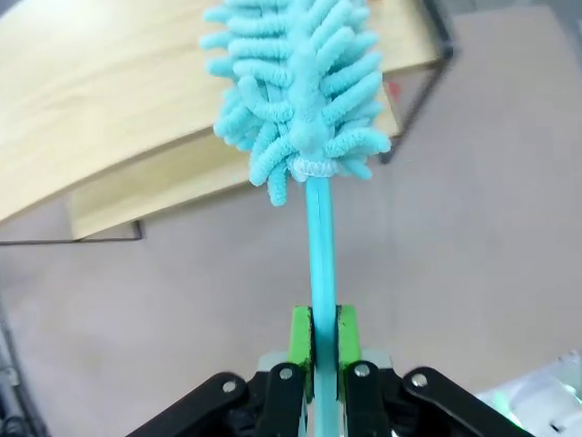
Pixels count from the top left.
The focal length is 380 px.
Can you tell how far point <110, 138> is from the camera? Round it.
23 centimetres

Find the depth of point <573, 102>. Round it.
44 centimetres

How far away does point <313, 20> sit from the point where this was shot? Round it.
13 centimetres

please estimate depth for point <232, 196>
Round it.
57 centimetres

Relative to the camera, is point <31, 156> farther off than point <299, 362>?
yes

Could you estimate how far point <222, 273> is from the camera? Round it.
57 centimetres

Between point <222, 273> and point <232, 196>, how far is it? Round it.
12 centimetres

